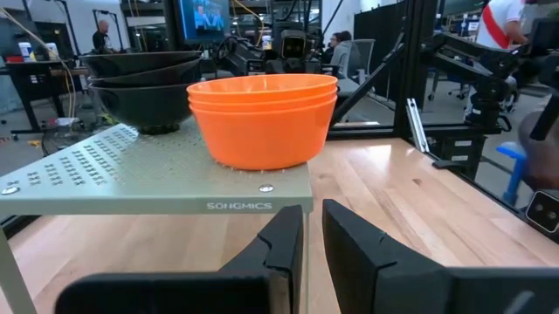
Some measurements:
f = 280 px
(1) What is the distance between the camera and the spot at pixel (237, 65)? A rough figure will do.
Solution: About 78 cm.
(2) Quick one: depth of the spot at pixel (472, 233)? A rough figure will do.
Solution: Around 39 cm.
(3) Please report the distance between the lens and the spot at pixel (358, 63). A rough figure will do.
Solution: Estimated at 343 cm.
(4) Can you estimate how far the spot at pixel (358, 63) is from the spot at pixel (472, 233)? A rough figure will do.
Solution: About 337 cm apart.
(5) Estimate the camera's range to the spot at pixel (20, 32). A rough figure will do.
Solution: It's 345 cm away.
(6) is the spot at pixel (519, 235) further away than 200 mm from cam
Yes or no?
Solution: Yes.
